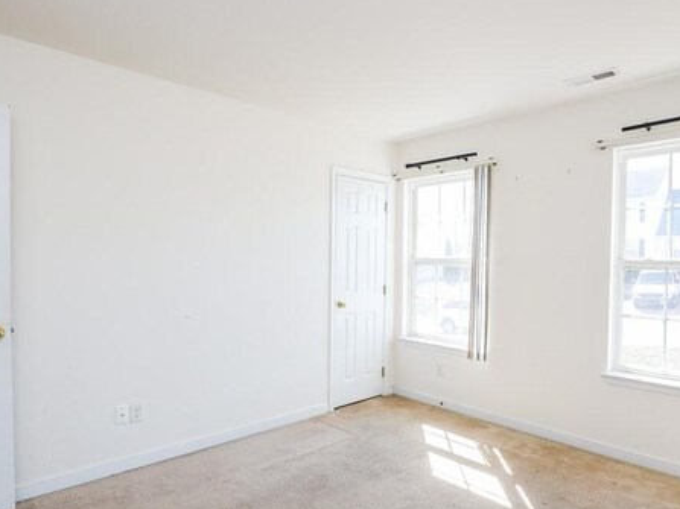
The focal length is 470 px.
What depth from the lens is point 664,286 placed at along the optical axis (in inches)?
120

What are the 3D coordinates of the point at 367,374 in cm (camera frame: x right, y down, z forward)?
(26, 114, 446)

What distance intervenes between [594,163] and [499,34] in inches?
54.3

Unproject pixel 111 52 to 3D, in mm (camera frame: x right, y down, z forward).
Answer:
(-1284, -1140, 2764)

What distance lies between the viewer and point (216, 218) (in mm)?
3413

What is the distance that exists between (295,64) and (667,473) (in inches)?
135

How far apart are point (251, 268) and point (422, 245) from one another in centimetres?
179

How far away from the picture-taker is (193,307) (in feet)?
10.8

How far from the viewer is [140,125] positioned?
3058mm

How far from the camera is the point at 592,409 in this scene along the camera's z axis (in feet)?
10.7

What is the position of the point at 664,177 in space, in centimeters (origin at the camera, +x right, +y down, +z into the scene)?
(213, -51, 306)

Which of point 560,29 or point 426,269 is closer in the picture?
point 560,29

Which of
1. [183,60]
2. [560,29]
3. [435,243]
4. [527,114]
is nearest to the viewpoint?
[560,29]

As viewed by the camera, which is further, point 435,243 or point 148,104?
point 435,243

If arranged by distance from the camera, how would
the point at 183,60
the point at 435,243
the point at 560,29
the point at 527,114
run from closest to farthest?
1. the point at 560,29
2. the point at 183,60
3. the point at 527,114
4. the point at 435,243

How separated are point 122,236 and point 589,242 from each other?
3.12 metres

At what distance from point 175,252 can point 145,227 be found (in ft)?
0.84

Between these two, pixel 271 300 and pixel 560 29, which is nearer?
pixel 560 29

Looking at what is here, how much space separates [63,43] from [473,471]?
3453 mm

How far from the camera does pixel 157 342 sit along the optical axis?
3.13 metres

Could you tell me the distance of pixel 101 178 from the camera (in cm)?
291

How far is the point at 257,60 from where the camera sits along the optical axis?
2.82 m

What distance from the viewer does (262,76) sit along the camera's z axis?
10.1 feet
